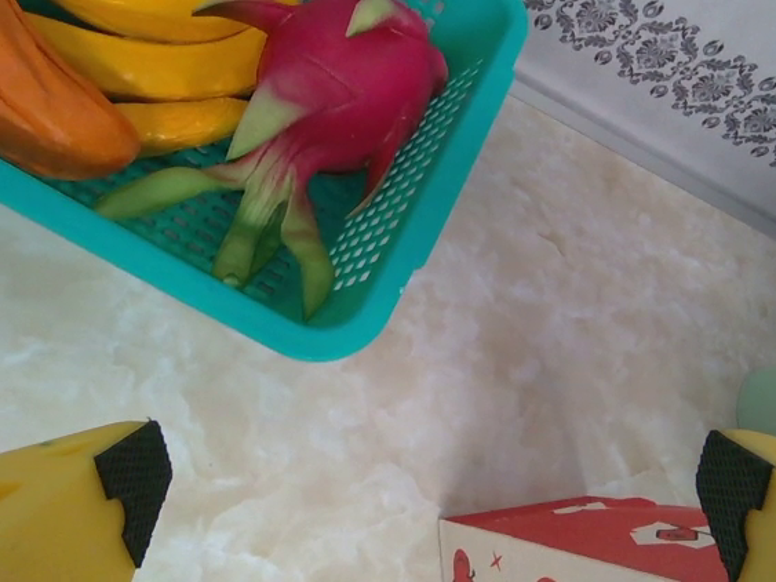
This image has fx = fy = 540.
Prompt: In a horizontally flipped copy of this image, which side of the pink dragon fruit at (337, 86) would the orange fruit at (39, 113) be on, left or right?
Response: right

Prompt: Which way, leftward or rightward in the camera's view, must the orange fruit at (39, 113) be slid to knock into the pink dragon fruit at (337, 86)?
Response: rightward

